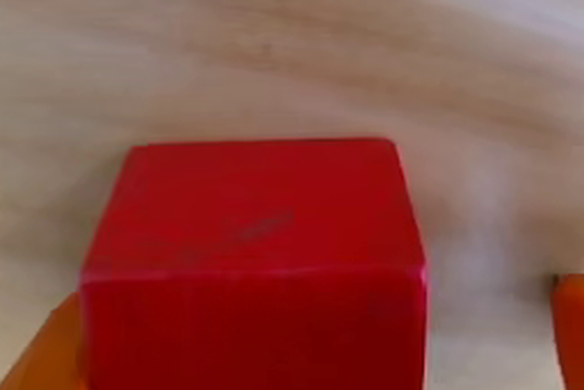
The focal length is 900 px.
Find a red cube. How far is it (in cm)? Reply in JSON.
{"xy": [256, 267], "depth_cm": 10.4}
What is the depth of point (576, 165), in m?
0.135
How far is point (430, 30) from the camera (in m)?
0.125
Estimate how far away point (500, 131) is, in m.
0.132
